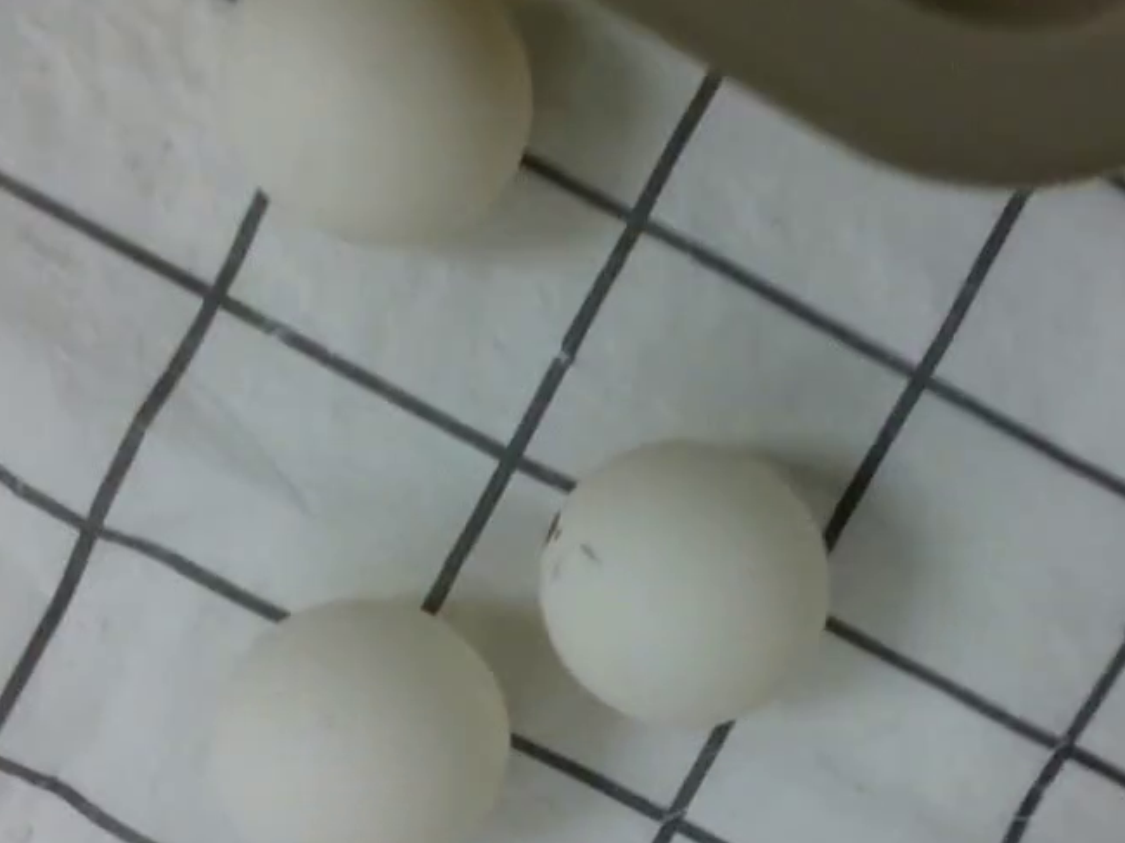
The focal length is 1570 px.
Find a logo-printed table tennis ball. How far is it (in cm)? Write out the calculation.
Location: (682, 554)
Endpoints: (540, 585), (828, 585)
Apparent size = 828 - 540 = 288 px
True size ≈ 3.9 cm
Depth = focal length · true size / apparent size = 1570 · 3.9 / 288 = 21.3 cm
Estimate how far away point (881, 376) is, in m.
0.234
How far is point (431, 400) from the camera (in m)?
0.231
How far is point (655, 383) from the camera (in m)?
0.232
